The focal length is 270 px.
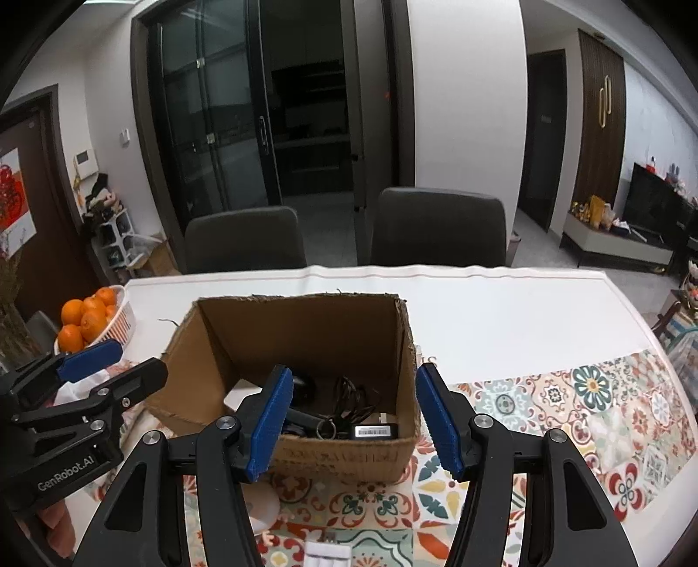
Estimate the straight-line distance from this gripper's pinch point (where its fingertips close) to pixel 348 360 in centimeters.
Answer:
19.6

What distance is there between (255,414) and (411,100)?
1.312 m

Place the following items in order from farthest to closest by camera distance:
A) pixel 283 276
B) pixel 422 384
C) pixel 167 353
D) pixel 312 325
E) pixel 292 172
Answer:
pixel 292 172 → pixel 283 276 → pixel 312 325 → pixel 167 353 → pixel 422 384

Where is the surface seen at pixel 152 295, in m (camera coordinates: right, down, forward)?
(-0.526, -0.014, 0.565)

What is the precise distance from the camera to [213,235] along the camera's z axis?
645mm

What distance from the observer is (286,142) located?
2.676 meters

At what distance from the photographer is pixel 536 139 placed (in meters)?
2.152

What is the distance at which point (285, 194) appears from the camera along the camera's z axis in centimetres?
315.4

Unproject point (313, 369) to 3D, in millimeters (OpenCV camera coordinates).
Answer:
(-51, 90, 340)

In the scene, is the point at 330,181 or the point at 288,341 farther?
the point at 330,181

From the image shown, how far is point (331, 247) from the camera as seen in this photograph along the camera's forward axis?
6.918 feet

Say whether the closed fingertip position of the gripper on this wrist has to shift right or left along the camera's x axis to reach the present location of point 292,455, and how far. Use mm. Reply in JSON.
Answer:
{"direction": "left", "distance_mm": 46}

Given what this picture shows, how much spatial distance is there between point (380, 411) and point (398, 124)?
1.282 m

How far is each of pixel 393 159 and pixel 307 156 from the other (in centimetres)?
196.2

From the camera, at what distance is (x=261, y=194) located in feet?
4.628

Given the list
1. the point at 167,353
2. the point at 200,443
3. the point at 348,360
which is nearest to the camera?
the point at 200,443

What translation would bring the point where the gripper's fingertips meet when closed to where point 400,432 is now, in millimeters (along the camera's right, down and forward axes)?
(45, 92, 109)

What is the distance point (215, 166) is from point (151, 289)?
3.455ft

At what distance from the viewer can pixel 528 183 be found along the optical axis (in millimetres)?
2568

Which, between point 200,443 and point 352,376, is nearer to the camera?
point 200,443

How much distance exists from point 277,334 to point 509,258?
75.31 inches

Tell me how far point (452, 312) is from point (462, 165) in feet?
3.376

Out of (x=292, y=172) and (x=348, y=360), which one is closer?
(x=348, y=360)

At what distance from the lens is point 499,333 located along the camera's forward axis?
0.402 meters

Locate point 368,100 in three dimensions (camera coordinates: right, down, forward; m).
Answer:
(0.084, -1.058, 1.135)

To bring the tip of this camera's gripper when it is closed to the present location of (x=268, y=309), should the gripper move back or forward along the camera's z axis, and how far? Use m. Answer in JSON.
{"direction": "forward", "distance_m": 0.146}

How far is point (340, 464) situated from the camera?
182 millimetres
